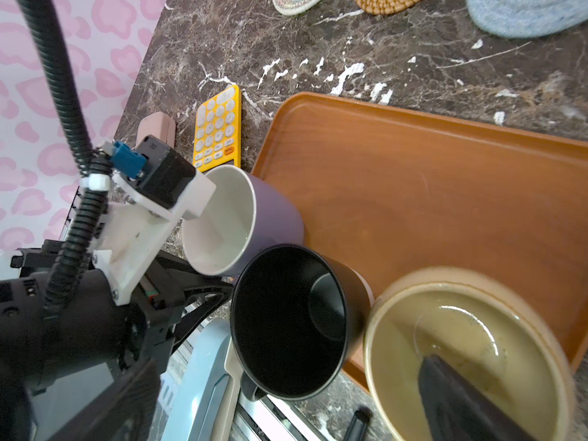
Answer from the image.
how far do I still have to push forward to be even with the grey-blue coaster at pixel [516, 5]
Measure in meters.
About 0.206 meters

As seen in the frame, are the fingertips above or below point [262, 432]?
Above

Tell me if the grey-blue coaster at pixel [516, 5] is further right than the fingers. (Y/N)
Y

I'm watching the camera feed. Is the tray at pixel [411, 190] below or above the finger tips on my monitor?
Above

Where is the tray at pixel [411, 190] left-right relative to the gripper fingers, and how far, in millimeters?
114 millimeters to the right

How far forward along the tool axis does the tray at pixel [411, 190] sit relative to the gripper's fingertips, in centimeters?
About 16.3 centimeters

